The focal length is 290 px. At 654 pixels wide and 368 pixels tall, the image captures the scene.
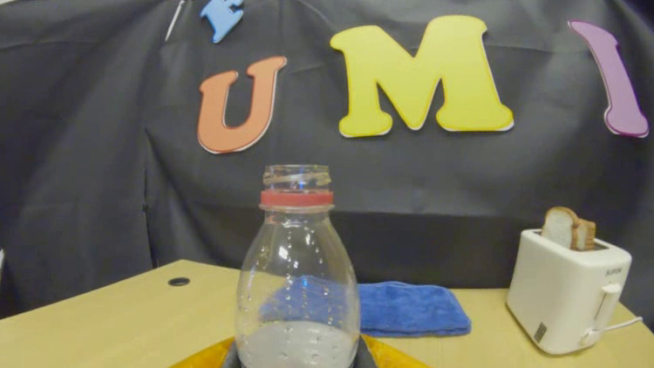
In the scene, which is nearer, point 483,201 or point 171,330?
point 171,330

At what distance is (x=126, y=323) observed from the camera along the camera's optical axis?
351 millimetres

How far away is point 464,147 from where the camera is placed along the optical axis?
0.520m

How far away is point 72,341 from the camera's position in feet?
0.819

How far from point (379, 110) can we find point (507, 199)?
12.93 inches

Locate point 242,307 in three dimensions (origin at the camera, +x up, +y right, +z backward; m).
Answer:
(-0.056, -0.034, -0.104)

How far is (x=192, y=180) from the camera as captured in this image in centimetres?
78.3

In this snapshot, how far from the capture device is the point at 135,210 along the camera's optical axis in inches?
33.12

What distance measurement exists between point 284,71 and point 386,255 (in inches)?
22.46

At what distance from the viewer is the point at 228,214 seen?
0.747 m

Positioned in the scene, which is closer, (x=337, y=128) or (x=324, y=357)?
(x=324, y=357)

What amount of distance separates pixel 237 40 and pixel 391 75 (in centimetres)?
51.6

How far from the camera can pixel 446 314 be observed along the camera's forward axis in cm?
37.6

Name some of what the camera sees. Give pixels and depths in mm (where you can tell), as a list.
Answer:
- white toaster [566,293]
- folded blue cloth [413,308]: 402 mm
- clear water bottle [297,306]

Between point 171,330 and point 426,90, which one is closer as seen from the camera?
point 171,330

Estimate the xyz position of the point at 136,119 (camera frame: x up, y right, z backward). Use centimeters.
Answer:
(29.8, -64.9, -83.2)

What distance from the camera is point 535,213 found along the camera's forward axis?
1.493 ft

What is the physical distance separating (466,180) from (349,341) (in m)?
0.499
